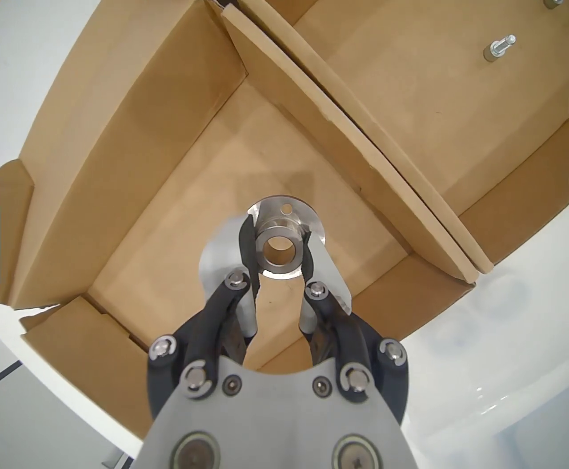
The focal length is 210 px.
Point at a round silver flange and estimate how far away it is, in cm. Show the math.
Position in the image: (285, 217)
Edges: (280, 195), (296, 276)
Size in the image = √((296 - 280)² + (276 - 195)²) = 83 px
Real size ≈ 5.3 cm
Depth = focal length × real size / size in the image = 210 × 5.3 / 83 = 13.4 cm
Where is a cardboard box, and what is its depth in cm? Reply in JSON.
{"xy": [176, 119], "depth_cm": 15.4}
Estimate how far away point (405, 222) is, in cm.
13.9
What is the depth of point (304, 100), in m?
0.115
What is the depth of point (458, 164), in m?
0.163
